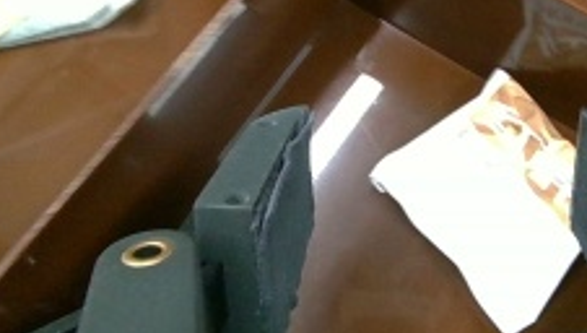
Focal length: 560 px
The spot at pixel (x=164, y=274) and the spot at pixel (x=349, y=136): how much farther off is the second one?
9.0cm
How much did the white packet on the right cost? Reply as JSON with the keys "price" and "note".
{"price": null, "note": "The price can't be told from the photo."}
Find which of the brown tray at (x=50, y=159) and the white sachet at (x=489, y=212) lies farther from the camera.
the brown tray
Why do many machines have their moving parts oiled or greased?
Oil or grease reduces friction and wear between parts that rub together.
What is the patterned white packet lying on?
The glossy brown surface
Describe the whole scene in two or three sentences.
A dark gripper reaches over a glossy brown surface with raised edges that split it into sections, like a compartment tray. A white packet with a brown and orange pattern lies on the right, and part of another pale item shows at the top left. A bright reflection shines on the surface near the middle.
